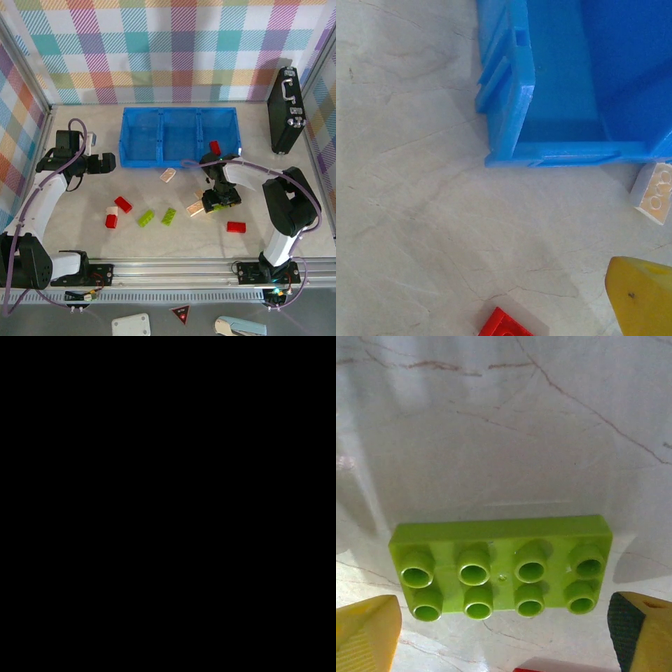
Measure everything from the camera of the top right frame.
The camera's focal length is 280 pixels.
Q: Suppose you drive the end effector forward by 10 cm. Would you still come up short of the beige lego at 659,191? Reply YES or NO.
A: YES
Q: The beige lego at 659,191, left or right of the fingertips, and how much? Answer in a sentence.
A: The left/right displacement of the beige lego at 659,191 relative to the tool tip is 19.6 cm to the right.
